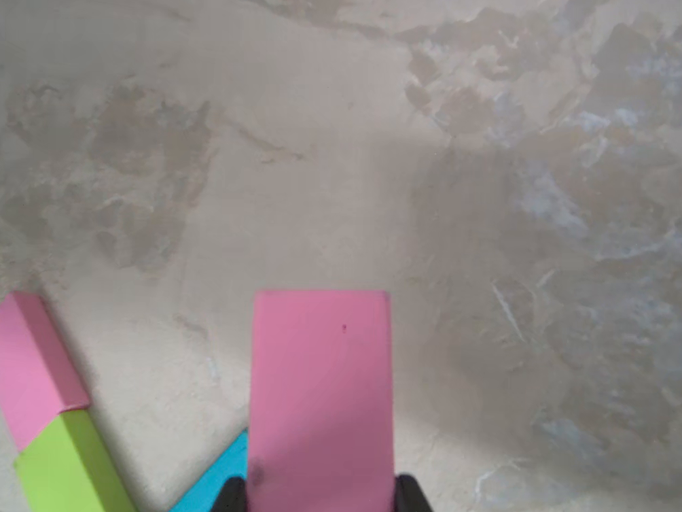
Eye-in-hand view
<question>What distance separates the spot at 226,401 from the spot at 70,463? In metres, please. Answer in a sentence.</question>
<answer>The spot at 70,463 lies at a distance from the spot at 226,401 of about 0.065 m.</answer>
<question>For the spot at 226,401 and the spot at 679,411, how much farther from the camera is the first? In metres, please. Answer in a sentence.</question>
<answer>Relative to the spot at 679,411, the spot at 226,401 is further back by 0.038 m.</answer>
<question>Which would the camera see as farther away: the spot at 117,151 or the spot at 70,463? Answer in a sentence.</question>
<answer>For the spot at 117,151 versus the spot at 70,463, the deeper object is the spot at 117,151.</answer>
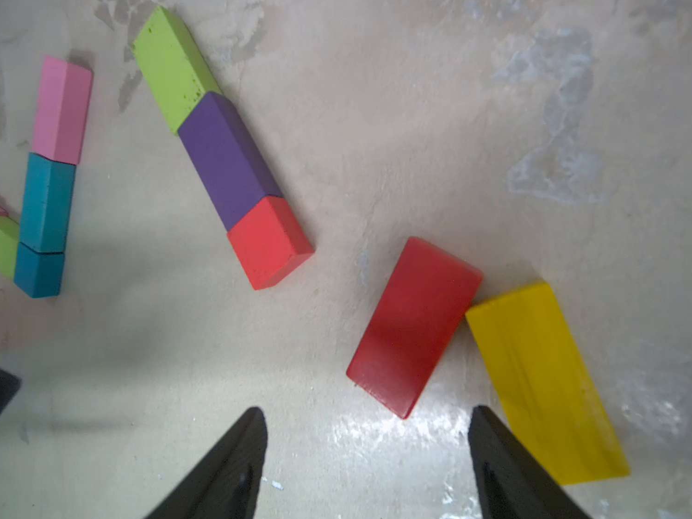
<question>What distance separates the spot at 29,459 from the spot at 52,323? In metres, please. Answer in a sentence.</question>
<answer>The spot at 52,323 lies at a distance from the spot at 29,459 of about 0.114 m.</answer>
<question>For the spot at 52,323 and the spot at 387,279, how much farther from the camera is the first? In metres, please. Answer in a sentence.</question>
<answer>Relative to the spot at 387,279, the spot at 52,323 is further back by 0.120 m.</answer>
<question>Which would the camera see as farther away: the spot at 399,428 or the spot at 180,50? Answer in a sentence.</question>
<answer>For the spot at 399,428 versus the spot at 180,50, the deeper object is the spot at 180,50.</answer>
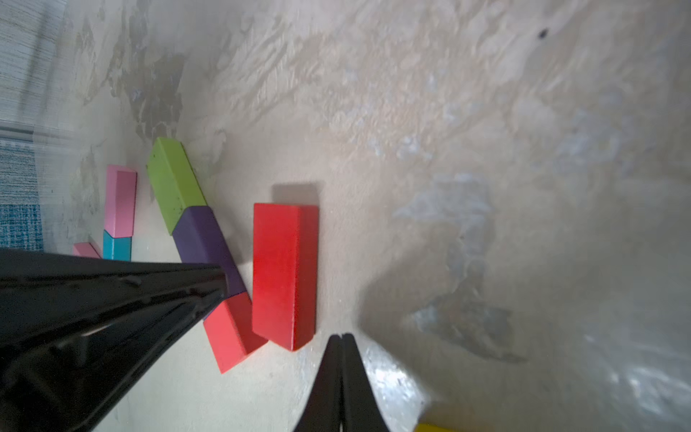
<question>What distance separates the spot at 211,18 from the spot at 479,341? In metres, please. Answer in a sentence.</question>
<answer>The spot at 479,341 lies at a distance from the spot at 211,18 of about 0.218 m.</answer>
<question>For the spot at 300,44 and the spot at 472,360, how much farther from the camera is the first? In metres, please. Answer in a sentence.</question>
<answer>Relative to the spot at 472,360, the spot at 300,44 is further back by 0.035 m.</answer>
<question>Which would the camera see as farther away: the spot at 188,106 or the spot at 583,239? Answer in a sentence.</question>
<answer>For the spot at 188,106 versus the spot at 583,239, the deeper object is the spot at 188,106.</answer>
